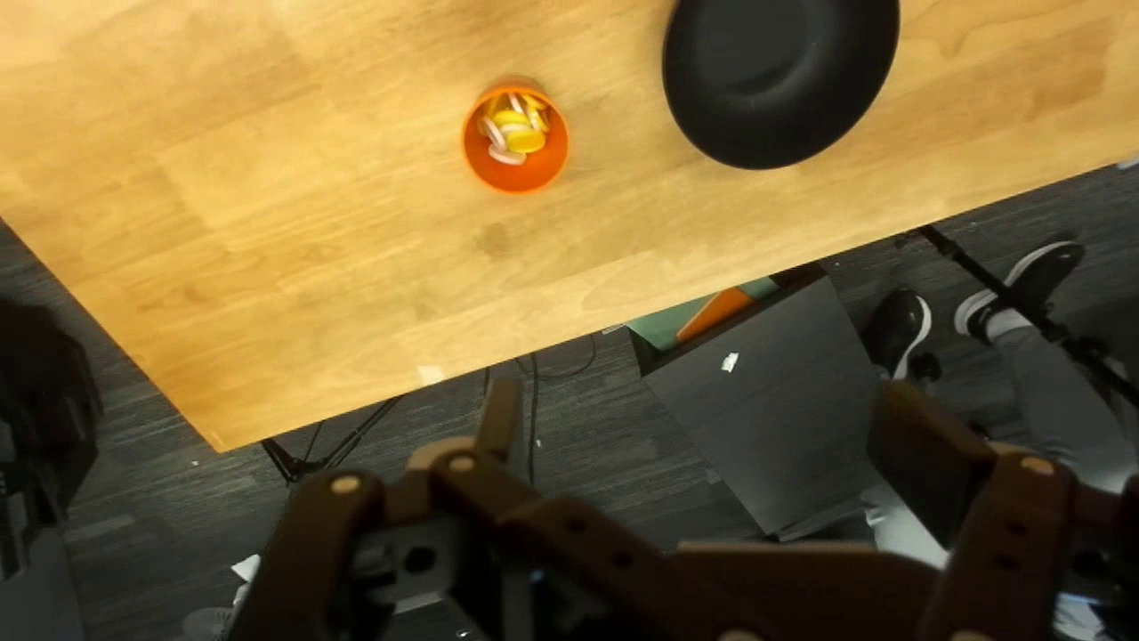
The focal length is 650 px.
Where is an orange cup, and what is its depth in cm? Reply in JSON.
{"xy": [512, 179], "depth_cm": 49.9}
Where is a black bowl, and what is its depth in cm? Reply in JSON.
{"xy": [777, 63], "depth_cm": 52.5}
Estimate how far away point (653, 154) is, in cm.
56.8
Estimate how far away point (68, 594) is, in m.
1.972
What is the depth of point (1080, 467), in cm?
123.6
